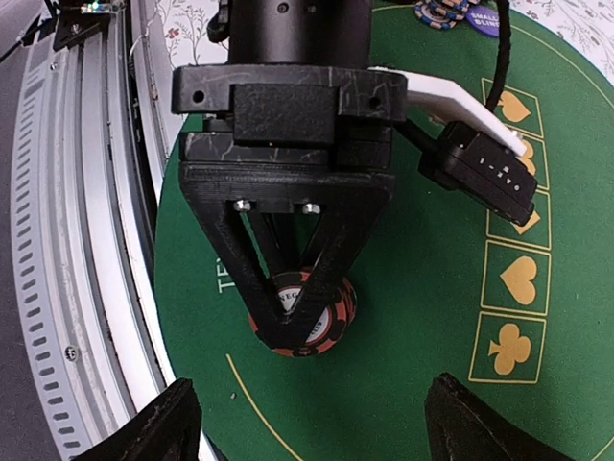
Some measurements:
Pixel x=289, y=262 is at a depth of 172 mm.
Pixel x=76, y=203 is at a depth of 198 mm.
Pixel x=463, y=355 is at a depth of 168 mm.
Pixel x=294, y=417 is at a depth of 162 mm.
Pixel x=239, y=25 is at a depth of 98 mm.
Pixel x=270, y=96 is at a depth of 79 mm.
